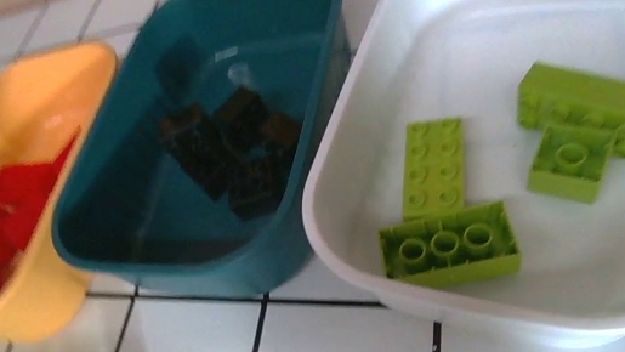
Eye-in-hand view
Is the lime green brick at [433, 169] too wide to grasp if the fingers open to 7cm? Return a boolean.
False
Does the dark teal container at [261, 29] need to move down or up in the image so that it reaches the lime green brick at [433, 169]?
Down
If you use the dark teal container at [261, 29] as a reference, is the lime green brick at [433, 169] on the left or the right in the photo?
Right
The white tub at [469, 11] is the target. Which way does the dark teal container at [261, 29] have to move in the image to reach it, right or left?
Right
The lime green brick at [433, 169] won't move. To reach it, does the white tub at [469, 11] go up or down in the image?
Down
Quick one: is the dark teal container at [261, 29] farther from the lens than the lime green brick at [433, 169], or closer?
Farther
